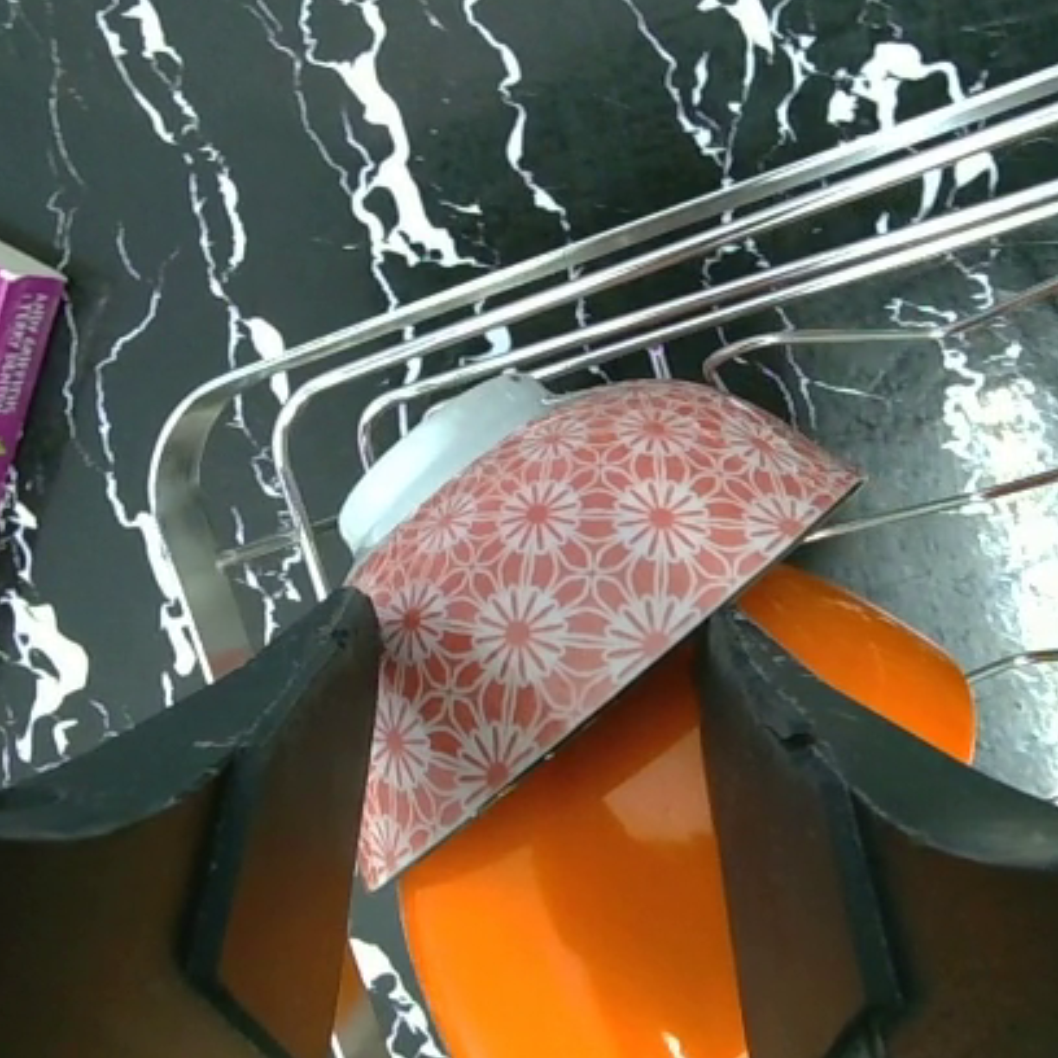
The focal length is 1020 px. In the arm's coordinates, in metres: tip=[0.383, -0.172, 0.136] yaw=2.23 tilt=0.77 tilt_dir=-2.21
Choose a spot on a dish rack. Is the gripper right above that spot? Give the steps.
Dish rack: pixel (737, 289)
Where the gripper would land: (545, 622)
Gap right in the picture ≈ 0.017 m
Gap up in the picture ≈ 0.056 m
Picture right, in the arm's axes = (cos(yaw), sin(yaw)) = (cos(2.23), sin(2.23)) = (-0.612, 0.790)
Picture up, in the arm's axes = (-sin(yaw), cos(yaw)) = (-0.790, -0.612)
Move = gap right × picture right + gap up × picture up = 0.017 × (-0.612, 0.790) + 0.056 × (-0.790, -0.612) = (-0.055, -0.021) m
Target = tip + move = (0.383, -0.172) + (-0.055, -0.021) = (0.328, -0.193) m
Length of the move = √((-0.055)² + (-0.021)²) = 0.059 m
Lined up (within 0.02 m)? 0.059 ≥ 0.02, so no
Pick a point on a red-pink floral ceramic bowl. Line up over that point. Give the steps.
Red-pink floral ceramic bowl: pixel (582, 548)
Where the gripper would land: (545, 622)
Gap right in the picture ≈ 0.006 m
Gap up in the picture ≈ 0.012 m
Picture right, in the arm's axes = (cos(yaw), sin(yaw)) = (cos(2.23), sin(2.23)) = (-0.612, 0.790)
Picture up, in the arm's axes = (-sin(yaw), cos(yaw)) = (-0.790, -0.612)
Move = gap right × picture right + gap up × picture up = 0.006 × (-0.612, 0.790) + 0.012 × (-0.790, -0.612) = (-0.013, -0.003) m
Target = tip + move = (0.383, -0.172) + (-0.013, -0.003) = (0.370, -0.175) m
Length of the move = √((-0.013)² + (-0.003)²) = 0.013 m
Lined up before the move (within 0.02 m)? 0.013 < 0.02, so yes
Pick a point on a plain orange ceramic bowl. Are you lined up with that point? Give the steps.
Plain orange ceramic bowl: pixel (569, 916)
Where the gripper would land: (545, 622)
Gap right in the picture ≈ 0.006 m
Gap up in the picture ≈ -0.043 m
Picture right, in the arm's axes = (cos(yaw), sin(yaw)) = (cos(2.23), sin(2.23)) = (-0.612, 0.790)
Picture up, in the arm's axes = (-sin(yaw), cos(yaw)) = (-0.790, -0.612)
Move = gap right × picture right + gap up × picture up = 0.006 × (-0.612, 0.790) + (-0.043) × (-0.790, -0.612) = (0.030, 0.031) m
Target = tip + move = (0.383, -0.172) + (0.030, 0.031) = (0.413, -0.141) m
Length of the move = √(0.030² + 0.031²) = 0.043 m
Lined up (within 0.02 m)? 0.043 ≥ 0.02, so no
